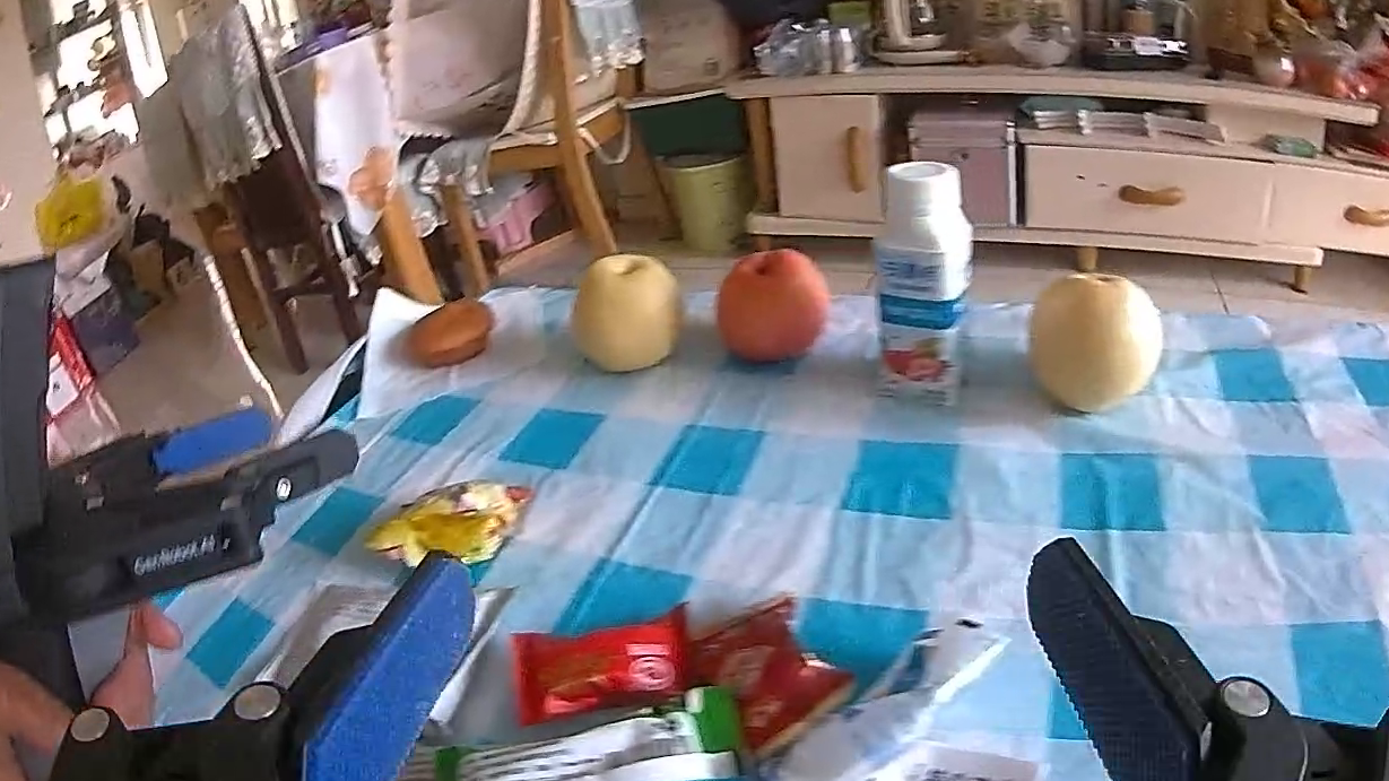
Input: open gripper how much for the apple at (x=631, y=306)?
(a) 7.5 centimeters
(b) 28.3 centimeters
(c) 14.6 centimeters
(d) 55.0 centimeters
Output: a
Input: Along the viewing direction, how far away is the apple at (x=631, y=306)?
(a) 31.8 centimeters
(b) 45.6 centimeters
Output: b
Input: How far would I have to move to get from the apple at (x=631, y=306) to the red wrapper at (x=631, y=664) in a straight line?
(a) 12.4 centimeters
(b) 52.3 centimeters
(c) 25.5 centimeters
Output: c
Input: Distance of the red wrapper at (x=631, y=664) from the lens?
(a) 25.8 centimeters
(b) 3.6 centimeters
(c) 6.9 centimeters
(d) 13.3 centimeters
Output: a
